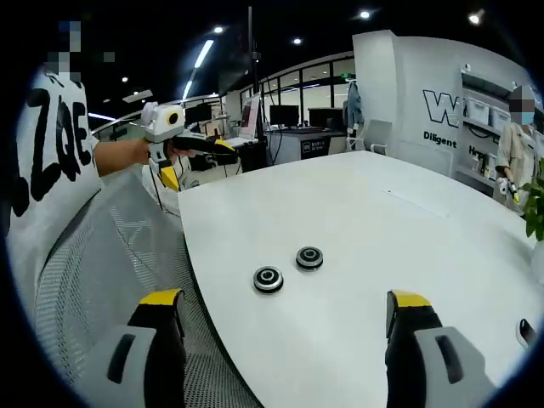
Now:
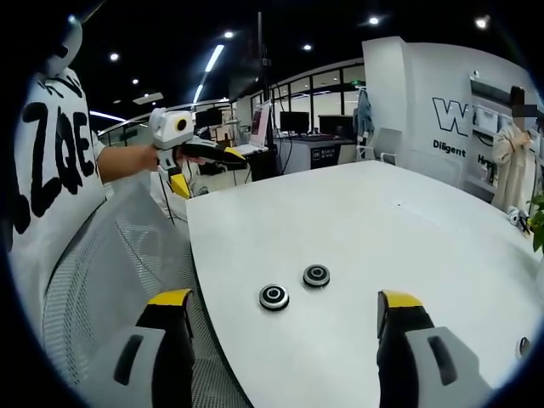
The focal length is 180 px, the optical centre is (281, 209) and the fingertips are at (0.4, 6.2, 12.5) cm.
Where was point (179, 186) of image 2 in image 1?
[169, 179]
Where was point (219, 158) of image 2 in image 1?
[210, 150]
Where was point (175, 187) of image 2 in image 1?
[166, 180]
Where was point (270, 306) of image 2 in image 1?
[264, 288]
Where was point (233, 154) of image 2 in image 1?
[223, 146]
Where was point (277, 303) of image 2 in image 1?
[271, 284]
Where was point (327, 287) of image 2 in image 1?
[321, 269]
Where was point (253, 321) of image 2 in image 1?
[248, 304]
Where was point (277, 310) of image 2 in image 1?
[271, 292]
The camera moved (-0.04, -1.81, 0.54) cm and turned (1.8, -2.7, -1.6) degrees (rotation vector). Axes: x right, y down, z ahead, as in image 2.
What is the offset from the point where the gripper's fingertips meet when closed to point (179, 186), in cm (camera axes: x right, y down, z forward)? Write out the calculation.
In image 1: (169, 179)
Lens distortion: too large to triangulate
Estimated depth ~ 28.0 cm
Right of the camera ~ -17.8 cm
Down from the camera ~ -4.0 cm
From the fingertips = (right, down, depth) - fingertips = (-17.8, -4.0, 28.0) - (0.4, 6.2, 12.5) = (-18.2, -10.2, 15.5) cm
Would the fingertips close on that exact spot? no
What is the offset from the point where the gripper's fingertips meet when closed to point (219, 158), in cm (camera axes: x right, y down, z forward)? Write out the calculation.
In image 1: (210, 150)
Lens distortion: small
With the camera's turn undone = (210, 150) rotated by (-1.8, 2.7, 1.6) degrees = (222, 155)
Shift in x = 222 - 219 = 3 px, too small to triangulate
Estimated depth ~ 31.0 cm
Right of the camera ~ -11.3 cm
Down from the camera ~ -9.4 cm
From the fingertips = (right, down, depth) - fingertips = (-11.3, -9.4, 31.0) - (0.4, 6.2, 12.5) = (-11.7, -15.6, 18.5) cm
Would the fingertips close on that exact spot? no
